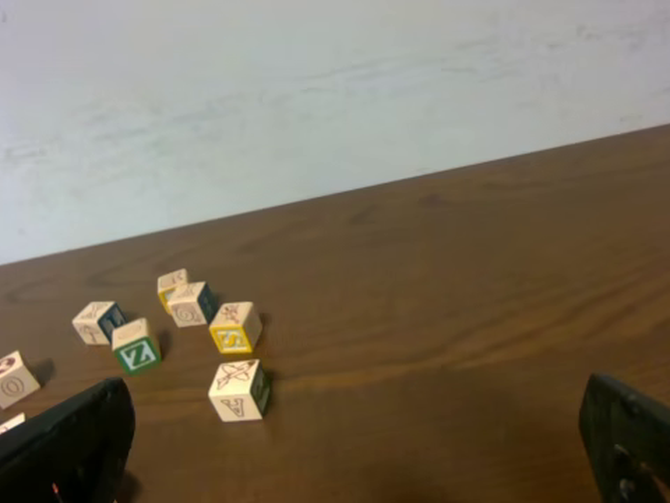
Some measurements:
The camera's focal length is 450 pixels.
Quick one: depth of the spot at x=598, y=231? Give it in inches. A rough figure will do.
Depth: 16 in.
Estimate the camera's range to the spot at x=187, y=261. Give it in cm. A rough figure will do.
The depth is 54 cm.
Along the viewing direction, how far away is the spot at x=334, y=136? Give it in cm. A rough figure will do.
Somewhere near 57 cm.
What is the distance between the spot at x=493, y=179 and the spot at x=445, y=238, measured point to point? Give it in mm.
Estimated: 143 mm.
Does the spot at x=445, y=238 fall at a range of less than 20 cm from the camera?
No
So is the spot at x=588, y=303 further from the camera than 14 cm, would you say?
Yes
